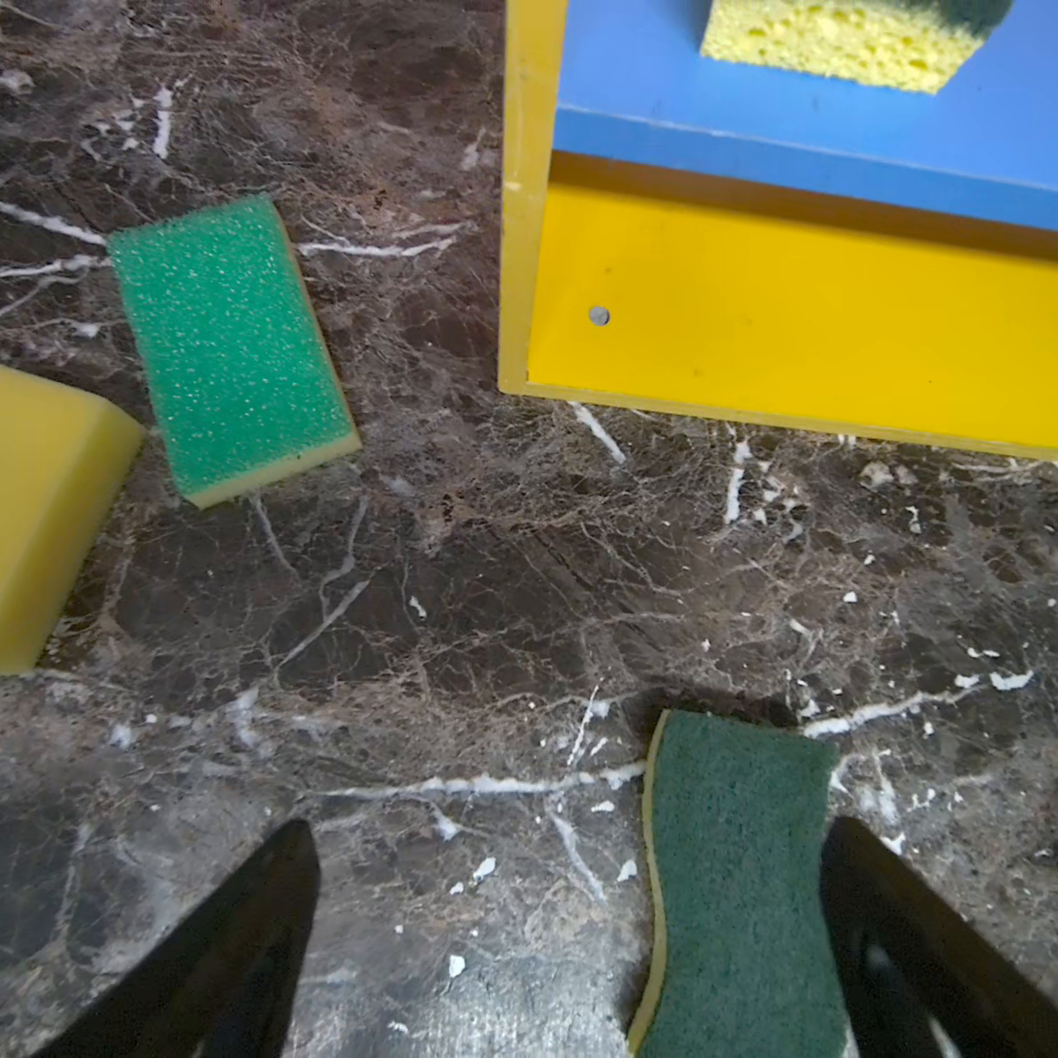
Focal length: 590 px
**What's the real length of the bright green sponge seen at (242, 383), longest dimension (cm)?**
~11.6 centimeters.

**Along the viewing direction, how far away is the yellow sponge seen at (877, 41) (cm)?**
~14.1 centimeters.

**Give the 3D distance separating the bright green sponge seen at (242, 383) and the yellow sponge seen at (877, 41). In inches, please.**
~9.3 inches.

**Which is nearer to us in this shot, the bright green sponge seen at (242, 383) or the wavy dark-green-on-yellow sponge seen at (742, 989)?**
The wavy dark-green-on-yellow sponge.

